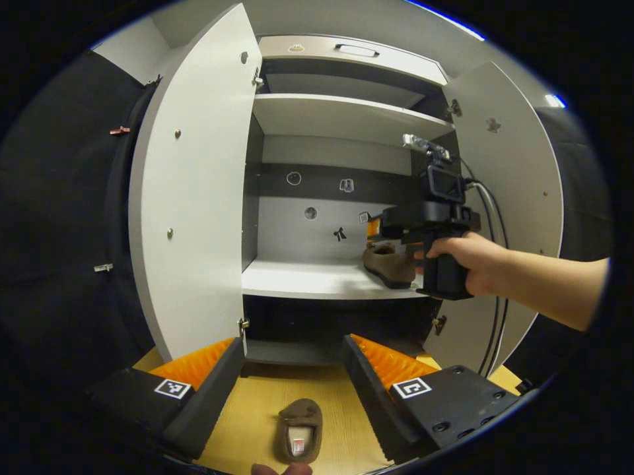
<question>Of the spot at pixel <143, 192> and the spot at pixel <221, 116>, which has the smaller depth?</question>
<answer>The spot at pixel <143, 192></answer>
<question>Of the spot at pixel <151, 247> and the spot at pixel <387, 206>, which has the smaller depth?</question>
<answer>The spot at pixel <151, 247></answer>
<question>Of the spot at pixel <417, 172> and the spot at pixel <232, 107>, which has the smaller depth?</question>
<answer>The spot at pixel <232, 107></answer>
